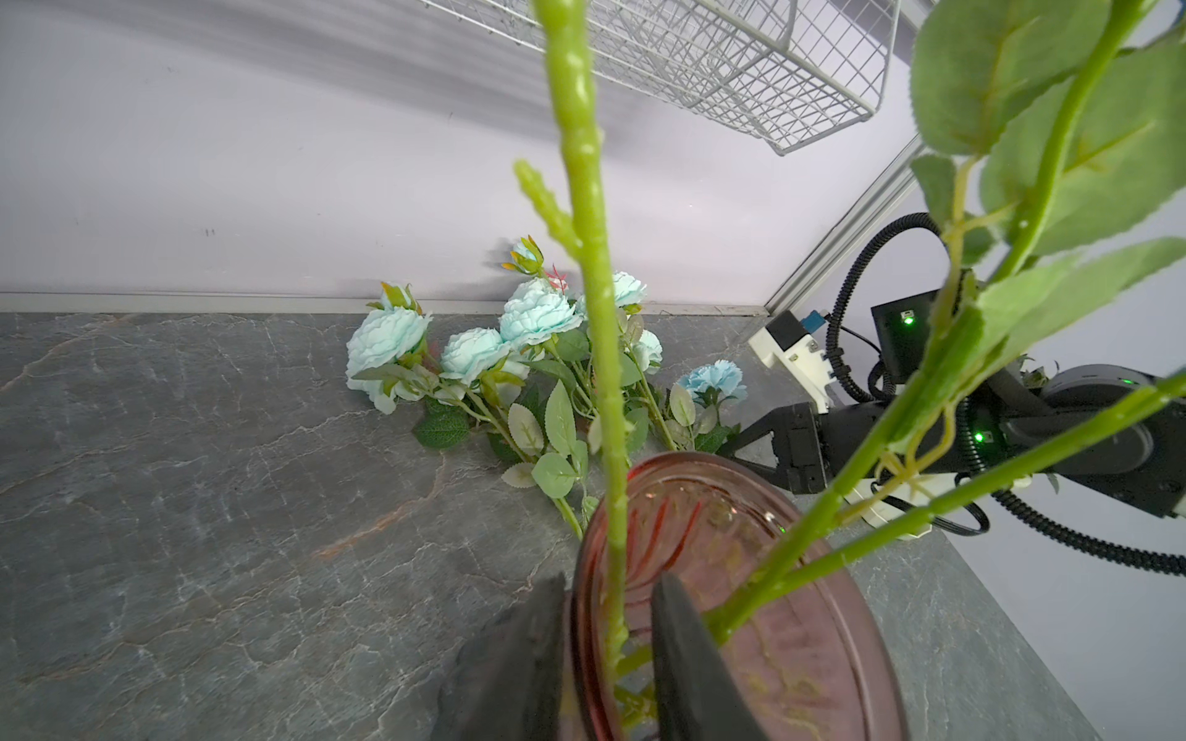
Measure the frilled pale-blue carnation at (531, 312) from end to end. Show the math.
Real size ≈ 6.2 cm
Endpoints: (499, 327), (566, 297)
Size in pixels = √((566 - 499)² + (327 - 297)²) = 73 px
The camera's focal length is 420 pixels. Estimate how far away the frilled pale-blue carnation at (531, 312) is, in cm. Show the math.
Depth = focal length × real size / size in pixels = 420 × 6.2 / 73 = 35.7 cm
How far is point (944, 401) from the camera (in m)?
0.090
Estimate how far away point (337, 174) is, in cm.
31.7
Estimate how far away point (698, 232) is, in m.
0.550
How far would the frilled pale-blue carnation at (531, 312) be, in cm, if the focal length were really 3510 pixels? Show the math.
Depth = focal length × real size / size in pixels = 3510 × 6.2 / 73 = 298.1 cm
